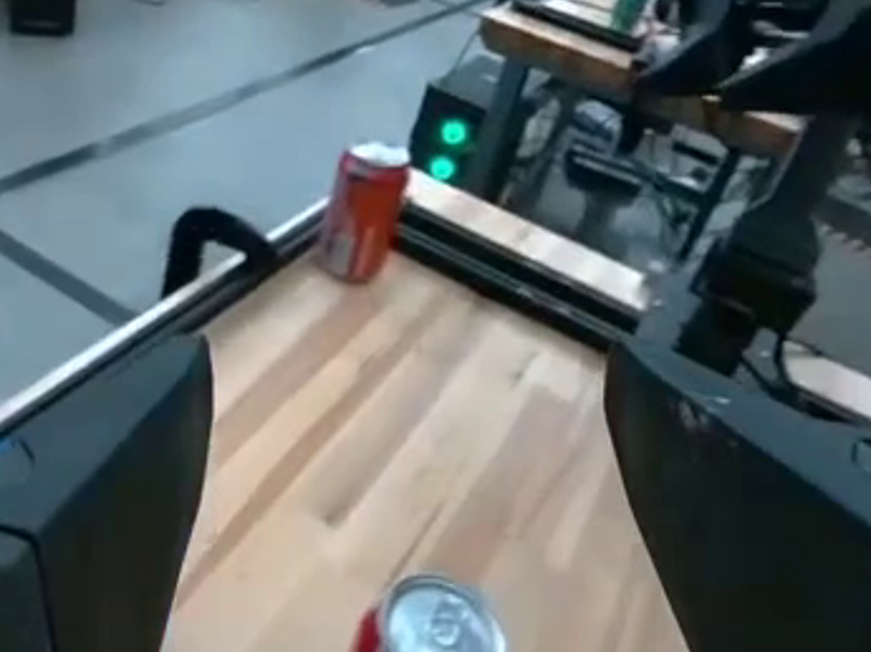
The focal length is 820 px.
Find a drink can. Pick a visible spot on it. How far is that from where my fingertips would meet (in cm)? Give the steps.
Where the fingertips would meet: pixel (419, 380), depth ≈ 11.0 cm
Drink can: pixel (374, 165), depth ≈ 70.1 cm
Ahead = object depth − fingertip depth = 70.1 − 11.0 = 59.1 cm
Right of the fingertips ≈ 1.7 cm
Down from the fingertips ≈ -8.0 cm
Straight-line distance = √(ahead² + right² + down²) = √(59.1² + 1.7² + (-8.0)²) = 59.7 cm
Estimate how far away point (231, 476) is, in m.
0.540
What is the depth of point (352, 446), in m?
0.587
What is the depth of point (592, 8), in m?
1.899
